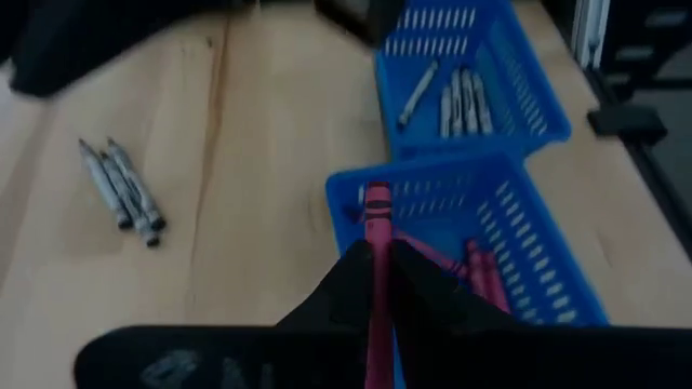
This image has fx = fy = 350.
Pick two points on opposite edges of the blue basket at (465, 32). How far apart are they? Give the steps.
Physical size ≈ 11.9 cm
Edge pixels: (377, 80), (544, 75)
Apparent size = √((544 − 377)² + (80 − 75)²) = 167 px
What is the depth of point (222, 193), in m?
0.253
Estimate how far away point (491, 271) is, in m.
0.219
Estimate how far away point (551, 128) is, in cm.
23.1
